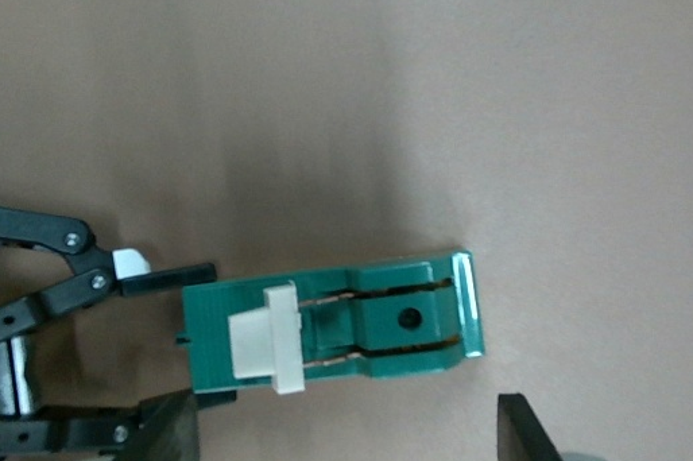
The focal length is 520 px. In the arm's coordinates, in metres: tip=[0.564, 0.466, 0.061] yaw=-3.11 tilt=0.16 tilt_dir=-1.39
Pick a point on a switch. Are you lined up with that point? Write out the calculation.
Switch: at (391, 321)
Where the gripper would land: (353, 380)
Gap right in the picture ≈ 0.015 m
Gap up in the picture ≈ 0.025 m
Picture right, in the arm's axes = (cos(yaw), sin(yaw)) = (cos(-3.11), sin(-3.11)) = (-1.000, -0.032)
Picture up, in the arm's axes = (-sin(yaw), cos(yaw)) = (0.032, -1.000)
Move = gap right * picture right + gap up * picture up = 0.015 * (-1.000, -0.032) + 0.025 * (0.032, -1.000) = (-0.014, -0.025) m
New position = tip + move = (0.564, 0.466) + (-0.014, -0.025) = (0.550, 0.441) m
Length of the move = sqrt((-0.014)^2 + (-0.025)^2) = 0.029 m
Lined up (within 0.02 m)? 0.029 >= 0.02, so no
